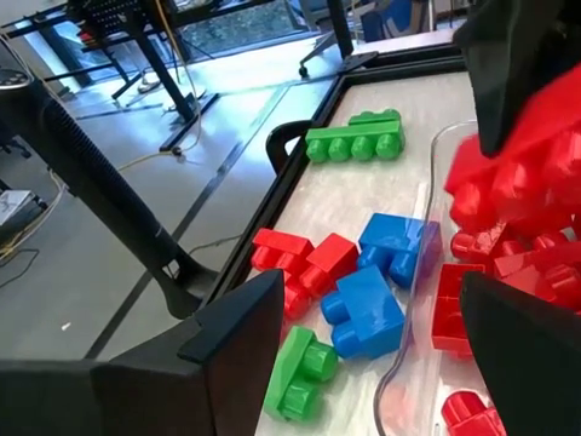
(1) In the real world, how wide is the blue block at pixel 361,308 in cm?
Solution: Something like 5.4 cm.
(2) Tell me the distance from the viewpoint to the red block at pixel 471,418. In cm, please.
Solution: Around 23.2 cm.
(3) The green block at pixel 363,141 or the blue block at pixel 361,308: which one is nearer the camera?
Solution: The blue block, by the look of it.
